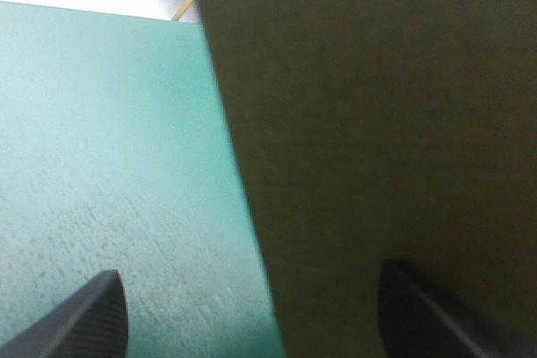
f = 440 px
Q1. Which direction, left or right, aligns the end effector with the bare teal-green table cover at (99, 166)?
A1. Looks like left.

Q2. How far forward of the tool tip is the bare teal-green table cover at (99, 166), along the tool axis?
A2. 35.7 cm from the fingertips.

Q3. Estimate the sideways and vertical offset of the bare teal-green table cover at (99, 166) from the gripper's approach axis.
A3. You'd move 15.8 cm to the left and 8.6 cm down.

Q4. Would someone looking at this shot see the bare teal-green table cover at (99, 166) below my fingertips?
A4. No.

